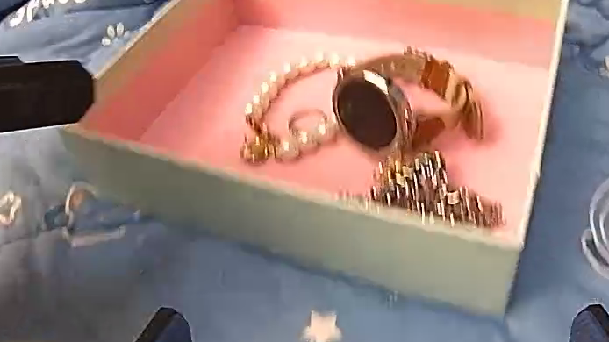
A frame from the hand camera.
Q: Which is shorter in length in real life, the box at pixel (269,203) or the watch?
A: The watch.
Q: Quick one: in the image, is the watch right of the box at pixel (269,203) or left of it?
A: Right.
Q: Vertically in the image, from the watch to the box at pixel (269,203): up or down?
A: Down.
